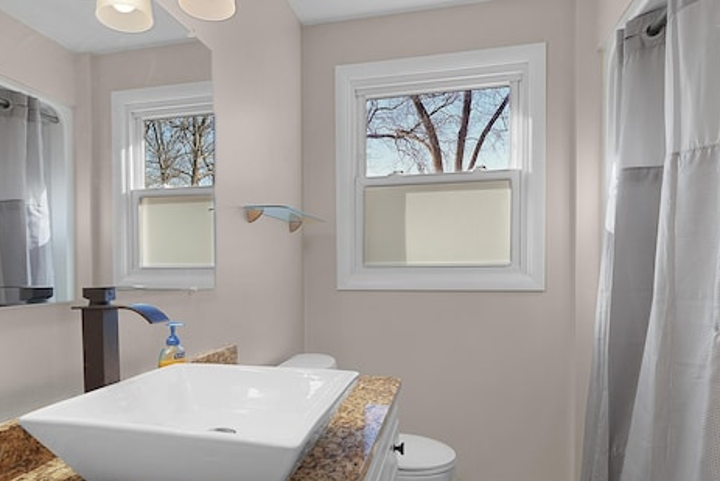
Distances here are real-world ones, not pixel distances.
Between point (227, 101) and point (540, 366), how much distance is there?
184 cm

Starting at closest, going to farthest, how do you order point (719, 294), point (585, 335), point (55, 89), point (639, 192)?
point (55, 89) < point (719, 294) < point (639, 192) < point (585, 335)

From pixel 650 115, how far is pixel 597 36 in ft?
2.00

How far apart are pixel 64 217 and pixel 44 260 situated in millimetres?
110

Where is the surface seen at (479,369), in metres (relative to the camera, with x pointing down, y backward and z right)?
(0.64, -2.44, 0.58)

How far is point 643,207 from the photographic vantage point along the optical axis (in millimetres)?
1936

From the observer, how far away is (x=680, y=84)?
1.58 m

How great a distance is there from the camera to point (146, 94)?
1.29 metres

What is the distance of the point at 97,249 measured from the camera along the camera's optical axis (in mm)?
1115

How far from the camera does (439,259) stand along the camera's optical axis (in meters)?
2.55

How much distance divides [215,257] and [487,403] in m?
1.56

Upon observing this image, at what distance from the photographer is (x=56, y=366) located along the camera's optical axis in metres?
0.99

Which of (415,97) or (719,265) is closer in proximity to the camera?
(719,265)

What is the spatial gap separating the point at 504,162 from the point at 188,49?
1.65 m

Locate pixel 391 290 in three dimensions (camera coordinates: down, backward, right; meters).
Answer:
(0.26, -2.52, 0.15)

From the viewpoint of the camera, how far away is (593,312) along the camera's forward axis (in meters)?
2.29

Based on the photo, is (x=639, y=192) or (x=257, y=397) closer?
(x=257, y=397)

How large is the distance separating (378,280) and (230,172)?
1083 millimetres

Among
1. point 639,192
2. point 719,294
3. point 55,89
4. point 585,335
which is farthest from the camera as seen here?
point 585,335

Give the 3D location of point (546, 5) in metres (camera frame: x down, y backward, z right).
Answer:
(-1.10, -2.43, 0.87)

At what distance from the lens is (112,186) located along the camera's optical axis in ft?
3.84

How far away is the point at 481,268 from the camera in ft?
8.16

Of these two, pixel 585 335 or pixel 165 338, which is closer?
pixel 165 338
